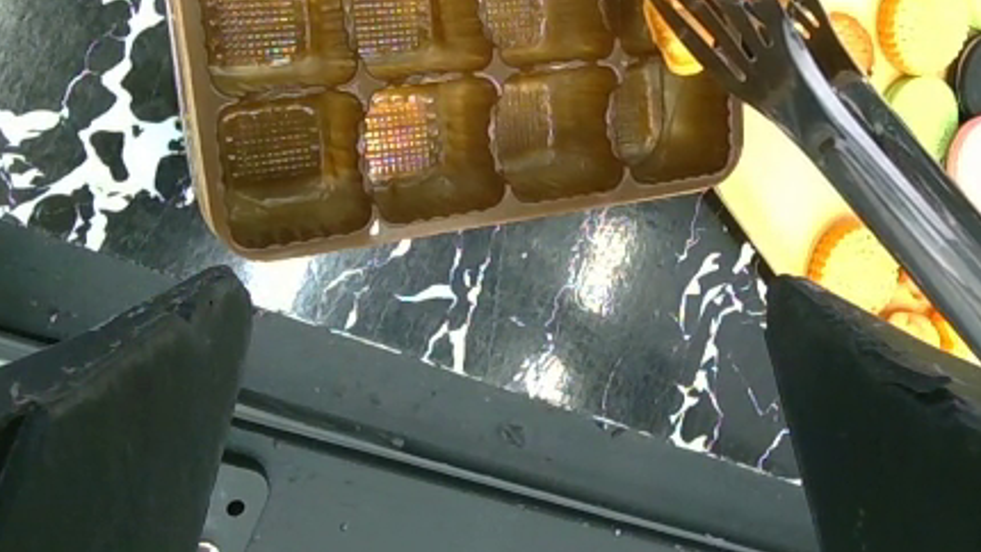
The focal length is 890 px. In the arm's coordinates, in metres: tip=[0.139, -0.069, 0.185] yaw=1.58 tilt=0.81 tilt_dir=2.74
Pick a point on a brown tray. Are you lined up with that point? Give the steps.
Brown tray: at (416, 55)
Where the gripper would land if it went straight down: (332, 180)
Error right in the picture: about 0.030 m
Error up in the picture: about 0.041 m
Picture right, in the arm's axes = (cos(yaw), sin(yaw)) = (cos(1.58), sin(1.58)) = (-0.009, 1.000)
Picture up, in the arm's axes = (-sin(yaw), cos(yaw)) = (-1.000, -0.009)
Move = error right * picture right + error up * picture up = 0.030 * (-0.009, 1.000) + 0.041 * (-1.000, -0.009) = (-0.041, 0.030) m
New position = tip + move = (0.139, -0.069) + (-0.041, 0.030) = (0.098, -0.039) m
Length of the move = sqrt((-0.041)^2 + 0.030^2) = 0.051 m
Lined up (within 0.02 m)? 0.051 >= 0.02, so no
